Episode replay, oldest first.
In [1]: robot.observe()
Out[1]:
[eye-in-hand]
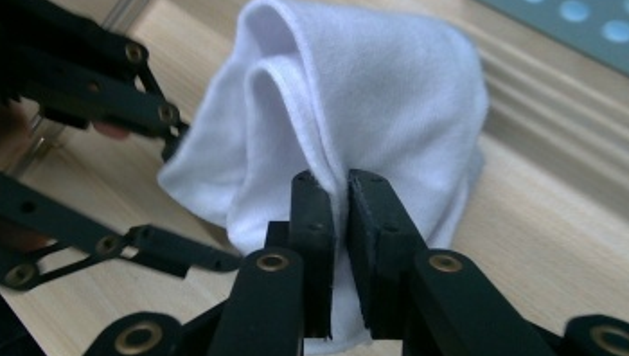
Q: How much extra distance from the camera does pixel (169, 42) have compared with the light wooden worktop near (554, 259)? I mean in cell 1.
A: Estimated 59 mm.
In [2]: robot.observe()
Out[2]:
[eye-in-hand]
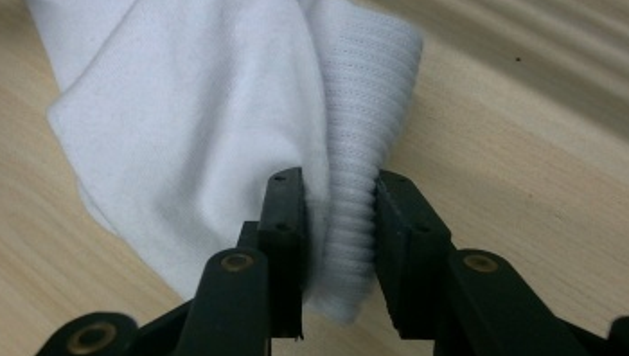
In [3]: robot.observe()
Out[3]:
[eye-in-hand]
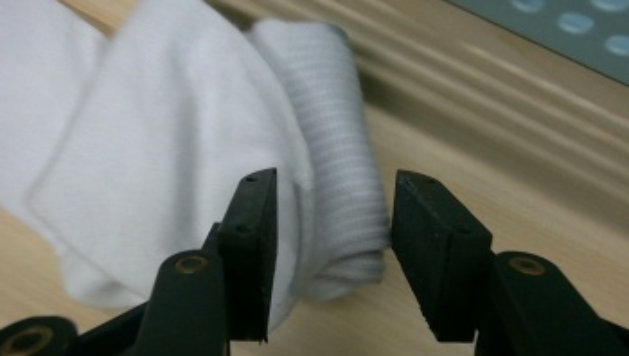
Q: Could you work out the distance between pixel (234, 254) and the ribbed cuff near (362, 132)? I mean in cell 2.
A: 44 mm or so.
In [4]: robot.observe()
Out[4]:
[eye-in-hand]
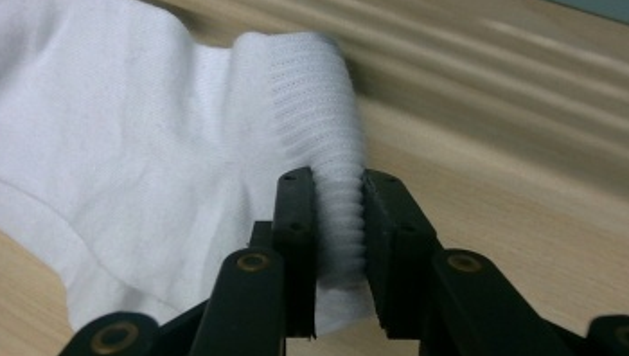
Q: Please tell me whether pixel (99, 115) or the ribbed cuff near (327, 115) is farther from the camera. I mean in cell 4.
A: That would be pixel (99, 115).
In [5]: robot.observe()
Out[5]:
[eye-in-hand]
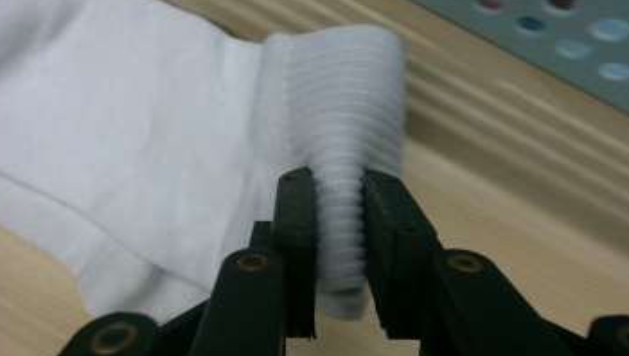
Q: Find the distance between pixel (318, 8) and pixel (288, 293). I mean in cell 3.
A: It comes to 102 mm.
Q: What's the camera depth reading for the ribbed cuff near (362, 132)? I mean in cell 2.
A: About 95 mm.
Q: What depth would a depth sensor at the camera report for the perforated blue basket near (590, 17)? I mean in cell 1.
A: The perforated blue basket near (590, 17) sits about 132 mm away.
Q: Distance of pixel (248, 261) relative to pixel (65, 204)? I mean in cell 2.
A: Straight line: 119 mm.
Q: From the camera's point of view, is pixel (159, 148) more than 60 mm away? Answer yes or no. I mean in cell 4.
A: yes
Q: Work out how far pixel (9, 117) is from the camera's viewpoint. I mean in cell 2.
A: It's 154 mm away.
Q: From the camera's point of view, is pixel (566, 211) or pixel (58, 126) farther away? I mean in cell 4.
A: Pixel (58, 126) is further.
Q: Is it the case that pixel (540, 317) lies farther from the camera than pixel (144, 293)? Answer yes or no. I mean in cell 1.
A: no
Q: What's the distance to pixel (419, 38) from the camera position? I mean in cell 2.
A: It's about 115 mm away.
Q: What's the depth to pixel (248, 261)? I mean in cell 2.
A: Close to 68 mm.
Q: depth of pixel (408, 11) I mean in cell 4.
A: Around 124 mm.
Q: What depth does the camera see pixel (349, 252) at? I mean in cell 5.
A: The depth is 92 mm.
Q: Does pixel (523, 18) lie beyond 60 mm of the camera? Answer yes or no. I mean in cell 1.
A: yes
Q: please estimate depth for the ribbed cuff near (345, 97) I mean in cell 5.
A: Somewhere near 112 mm.
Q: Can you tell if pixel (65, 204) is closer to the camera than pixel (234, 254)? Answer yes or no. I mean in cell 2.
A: no
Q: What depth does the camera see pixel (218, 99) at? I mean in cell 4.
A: It's about 123 mm away.
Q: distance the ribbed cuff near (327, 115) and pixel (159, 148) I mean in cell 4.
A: roughly 63 mm
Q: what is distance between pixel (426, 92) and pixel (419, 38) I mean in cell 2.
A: Around 18 mm.
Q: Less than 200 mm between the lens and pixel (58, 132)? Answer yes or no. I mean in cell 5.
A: yes
